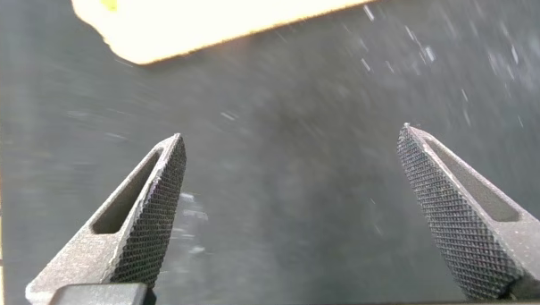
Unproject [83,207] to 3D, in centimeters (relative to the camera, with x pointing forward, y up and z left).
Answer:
(31.9, -6.1, 20.8)

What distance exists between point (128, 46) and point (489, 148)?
1.460ft

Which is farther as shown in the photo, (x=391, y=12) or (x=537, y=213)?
(x=391, y=12)

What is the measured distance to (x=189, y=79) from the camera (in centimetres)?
35.4

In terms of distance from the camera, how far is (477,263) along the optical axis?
3.23 inches

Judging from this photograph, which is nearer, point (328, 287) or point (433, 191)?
point (433, 191)

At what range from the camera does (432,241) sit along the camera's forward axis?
289 mm

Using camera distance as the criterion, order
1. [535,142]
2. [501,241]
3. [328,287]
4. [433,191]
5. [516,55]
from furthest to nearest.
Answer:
[516,55]
[535,142]
[328,287]
[433,191]
[501,241]

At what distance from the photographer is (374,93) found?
33.6 centimetres

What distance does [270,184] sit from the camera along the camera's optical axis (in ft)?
1.036

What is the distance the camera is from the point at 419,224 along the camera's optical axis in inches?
11.59

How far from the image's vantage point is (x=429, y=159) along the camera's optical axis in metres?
0.104

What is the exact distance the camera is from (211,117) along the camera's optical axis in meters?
0.339

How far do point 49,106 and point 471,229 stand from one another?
1.424ft

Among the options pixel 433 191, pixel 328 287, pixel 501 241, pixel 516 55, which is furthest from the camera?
pixel 516 55

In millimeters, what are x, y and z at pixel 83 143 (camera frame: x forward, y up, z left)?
(338, 11, 221)

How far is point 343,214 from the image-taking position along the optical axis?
303mm

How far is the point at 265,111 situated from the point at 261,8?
0.124 m

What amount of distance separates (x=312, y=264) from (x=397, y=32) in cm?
29.3

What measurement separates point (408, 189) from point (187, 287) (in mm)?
251

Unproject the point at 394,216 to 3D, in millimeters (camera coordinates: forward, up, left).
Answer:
(298, -65, -129)

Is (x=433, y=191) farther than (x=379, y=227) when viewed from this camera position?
No

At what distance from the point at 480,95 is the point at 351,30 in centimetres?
16.8
